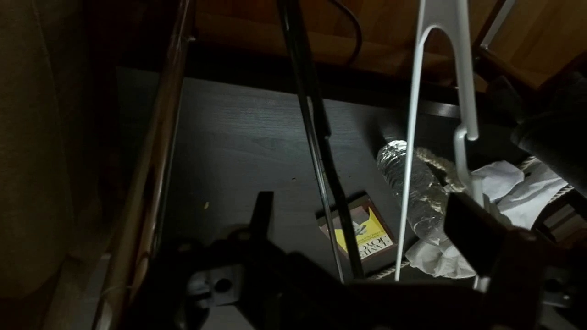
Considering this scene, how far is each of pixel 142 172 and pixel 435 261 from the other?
575 mm

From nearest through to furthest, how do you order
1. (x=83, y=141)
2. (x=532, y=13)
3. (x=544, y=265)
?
(x=544, y=265)
(x=83, y=141)
(x=532, y=13)

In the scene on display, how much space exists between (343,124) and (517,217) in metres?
0.399

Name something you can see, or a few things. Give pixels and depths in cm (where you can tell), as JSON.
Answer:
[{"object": "black hanger", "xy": [311, 87]}, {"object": "dark desk", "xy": [238, 123], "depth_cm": 46.1}, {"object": "yellow-and-white book", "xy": [367, 233], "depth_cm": 66.2}, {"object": "white hanger", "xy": [462, 78]}]

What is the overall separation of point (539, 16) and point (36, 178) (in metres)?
1.248

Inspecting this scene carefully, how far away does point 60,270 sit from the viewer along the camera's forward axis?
0.690 meters

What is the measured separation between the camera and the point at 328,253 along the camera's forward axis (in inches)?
27.73

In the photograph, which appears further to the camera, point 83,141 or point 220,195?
point 83,141

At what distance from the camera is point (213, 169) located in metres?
0.506

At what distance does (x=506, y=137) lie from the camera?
579mm

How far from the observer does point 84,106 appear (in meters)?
0.689

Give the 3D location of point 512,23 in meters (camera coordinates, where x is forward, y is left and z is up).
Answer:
(0.948, -0.610, 0.402)

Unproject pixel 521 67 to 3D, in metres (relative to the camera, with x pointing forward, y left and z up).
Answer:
(1.039, -0.696, 0.306)

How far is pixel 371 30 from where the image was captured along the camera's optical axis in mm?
877

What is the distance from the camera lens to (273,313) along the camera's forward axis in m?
0.099

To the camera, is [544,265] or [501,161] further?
[501,161]

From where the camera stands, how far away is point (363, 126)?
0.508 metres

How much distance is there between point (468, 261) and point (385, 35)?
86.2 centimetres
